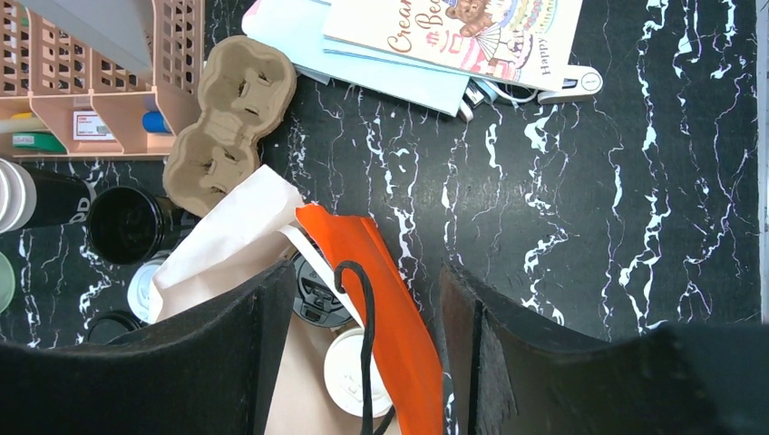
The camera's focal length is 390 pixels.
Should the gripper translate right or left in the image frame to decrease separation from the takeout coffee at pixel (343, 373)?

Left.

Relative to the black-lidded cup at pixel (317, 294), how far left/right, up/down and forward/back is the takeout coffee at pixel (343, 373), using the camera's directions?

2.5 cm right, 7.8 cm down, 0.1 cm back.

